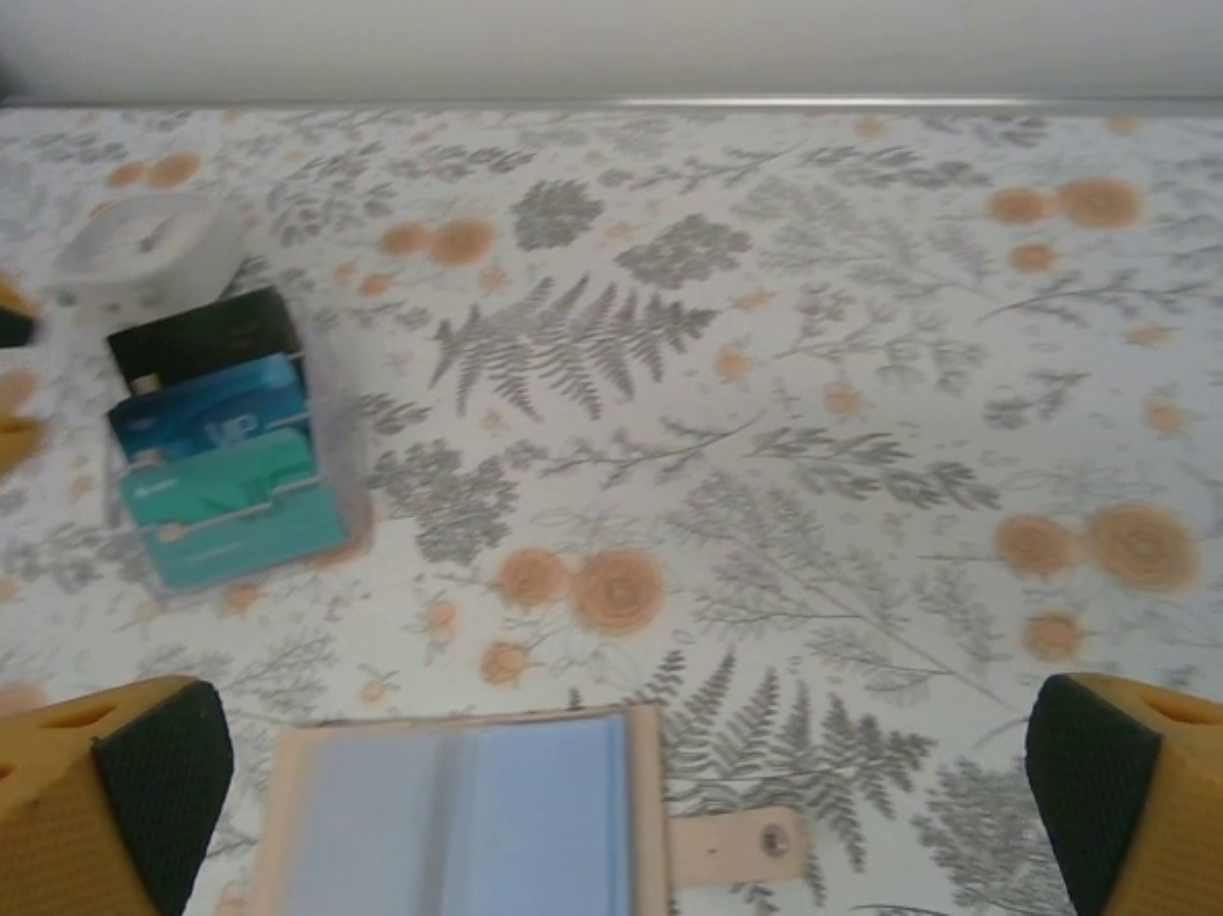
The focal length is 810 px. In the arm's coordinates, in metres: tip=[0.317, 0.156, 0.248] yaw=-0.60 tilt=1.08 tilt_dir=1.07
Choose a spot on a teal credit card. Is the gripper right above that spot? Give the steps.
Teal credit card: pixel (228, 512)
Going straight down, the gripper lands at: (746, 889)
Offset right in the picture ≈ -0.225 m
Offset up in the picture ≈ 0.153 m
Picture right, in the arm's axes = (cos(yaw), sin(yaw)) = (cos(-0.60), sin(-0.60)) = (0.825, -0.565)
Picture up, in the arm's axes = (-sin(yaw), cos(yaw)) = (0.565, 0.825)
Move = offset right × picture right + offset up × picture up = -0.225 × (0.825, -0.565) + 0.153 × (0.565, 0.825) = (-0.099, 0.253) m
Target = tip + move = (0.317, 0.156) + (-0.099, 0.253) = (0.218, 0.409) m
Distance to move = √((-0.099)² + 0.253²) = 0.272 m
Lined up (within 0.02 m)? 0.272 ≥ 0.02, so no
